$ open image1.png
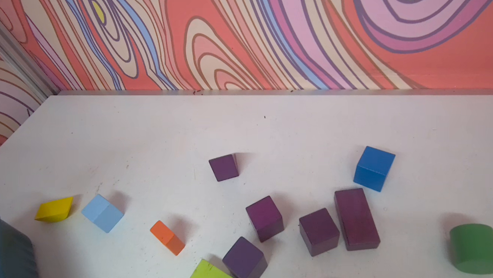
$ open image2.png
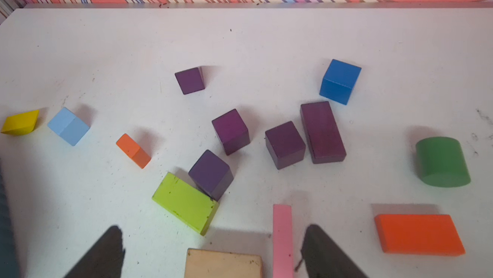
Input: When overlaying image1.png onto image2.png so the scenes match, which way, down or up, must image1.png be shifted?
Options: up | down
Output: up
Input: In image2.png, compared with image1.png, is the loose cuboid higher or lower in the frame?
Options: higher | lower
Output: higher
